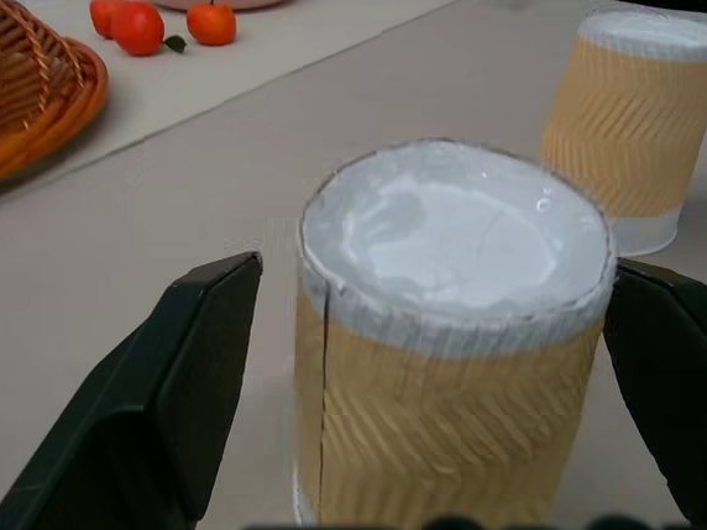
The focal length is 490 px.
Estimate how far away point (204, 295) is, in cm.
7.5
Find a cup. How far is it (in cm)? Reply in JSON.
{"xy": [457, 265], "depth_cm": 7.7}
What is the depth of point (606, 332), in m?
0.093
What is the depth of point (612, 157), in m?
0.184
